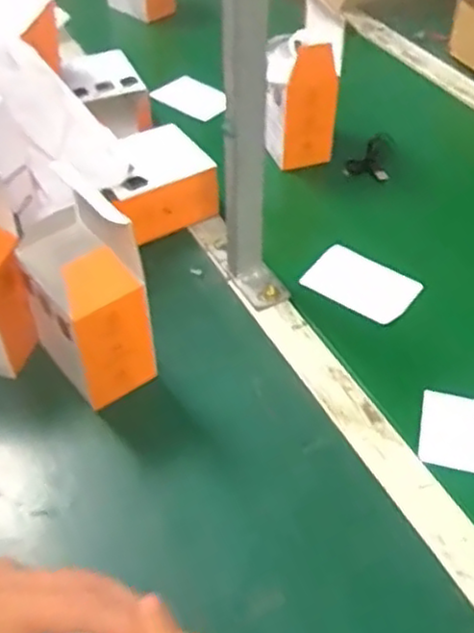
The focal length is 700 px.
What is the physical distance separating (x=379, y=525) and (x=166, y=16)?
871 millimetres

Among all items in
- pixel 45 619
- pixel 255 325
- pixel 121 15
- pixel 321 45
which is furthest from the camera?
pixel 121 15

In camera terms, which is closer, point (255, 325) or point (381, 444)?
point (381, 444)

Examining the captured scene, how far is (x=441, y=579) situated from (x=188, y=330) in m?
0.293

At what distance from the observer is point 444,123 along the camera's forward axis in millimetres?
818

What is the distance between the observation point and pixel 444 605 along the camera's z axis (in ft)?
1.512

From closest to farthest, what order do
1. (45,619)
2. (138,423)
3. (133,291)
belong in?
(45,619) → (133,291) → (138,423)

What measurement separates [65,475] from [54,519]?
36mm

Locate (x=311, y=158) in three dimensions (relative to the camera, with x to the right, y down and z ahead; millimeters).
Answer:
(83, -178, 789)

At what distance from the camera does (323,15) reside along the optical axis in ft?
2.375

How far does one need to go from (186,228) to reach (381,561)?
384 millimetres

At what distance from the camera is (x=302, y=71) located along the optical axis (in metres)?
0.711

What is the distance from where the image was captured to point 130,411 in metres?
0.576

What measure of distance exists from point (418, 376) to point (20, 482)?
0.349 metres

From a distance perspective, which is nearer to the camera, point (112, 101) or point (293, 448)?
point (293, 448)

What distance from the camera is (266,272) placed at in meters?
0.674

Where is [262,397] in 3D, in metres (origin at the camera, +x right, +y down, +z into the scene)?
(0.022, 0.068, 0.586)

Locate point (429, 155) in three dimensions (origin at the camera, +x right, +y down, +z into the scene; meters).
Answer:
(0.223, -0.187, 0.817)

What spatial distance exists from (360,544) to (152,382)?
21.5 centimetres

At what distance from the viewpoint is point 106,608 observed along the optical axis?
1.085ft

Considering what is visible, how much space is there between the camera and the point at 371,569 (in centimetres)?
47.6

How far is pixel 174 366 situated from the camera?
23.96 inches

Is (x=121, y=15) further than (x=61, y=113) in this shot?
Yes
